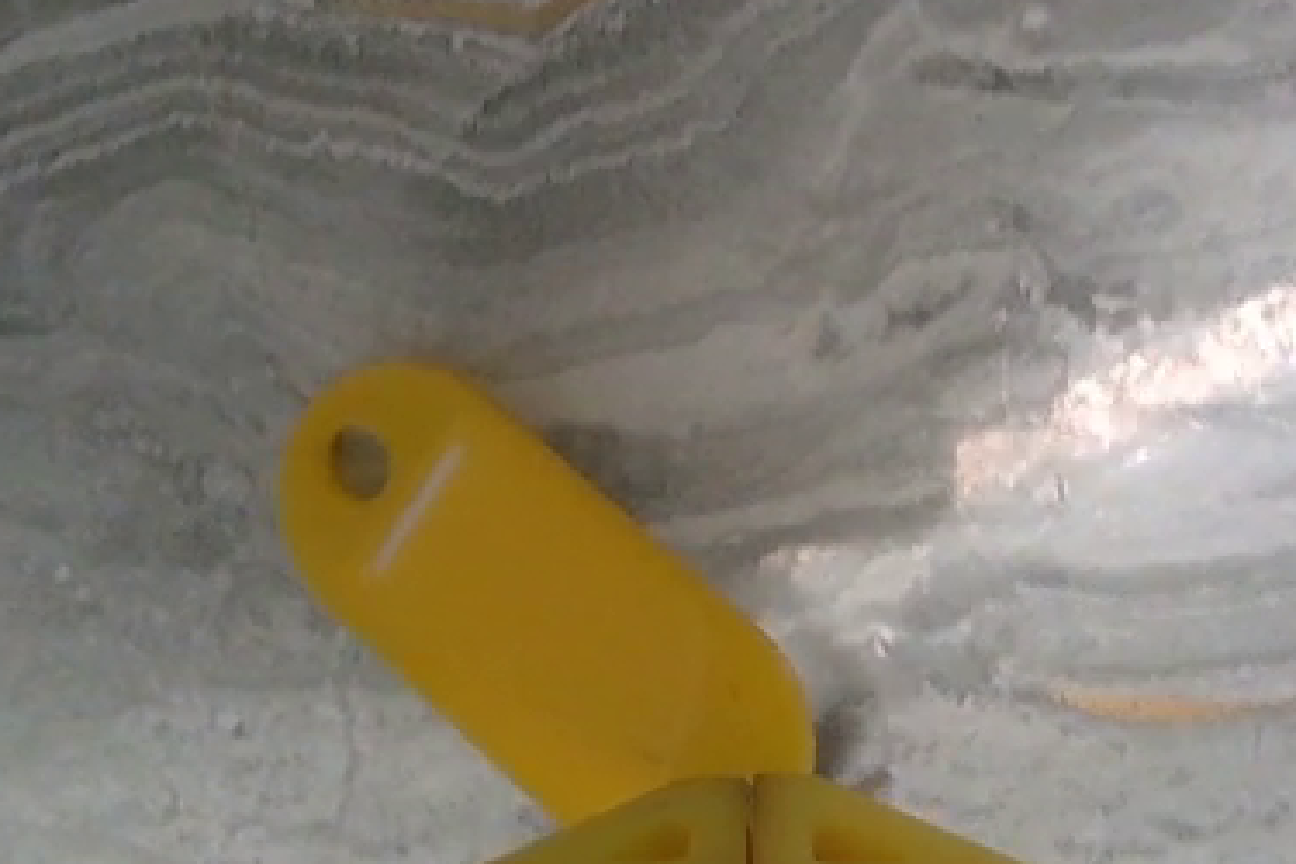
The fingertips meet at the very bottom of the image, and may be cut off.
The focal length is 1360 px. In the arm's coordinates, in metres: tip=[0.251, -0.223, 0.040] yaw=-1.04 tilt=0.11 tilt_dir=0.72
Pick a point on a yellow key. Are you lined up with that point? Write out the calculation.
Yellow key: at (589, 661)
Spot straight below the gripper: (748, 705)
Error right in the image ≈ -0.012 m
Error up in the image ≈ 0.007 m
Image right, in the arm's axes = (cos(yaw), sin(yaw)) = (cos(-1.04), sin(-1.04)) = (0.506, -0.862)
Image up, in the arm's axes = (-sin(yaw), cos(yaw)) = (0.862, 0.506)
Move = error right · image right + error up · image up = -0.012 · (0.506, -0.862) + 0.007 · (0.862, 0.506) = (0.000, 0.014) m
Goal = tip + move = (0.251, -0.223) + (0.000, 0.014) = (0.251, -0.209) m
Distance to move = √(0.000² + 0.014²) = 0.014 m
Lined up (within 0.02 m)? 0.014 < 0.02, so yes
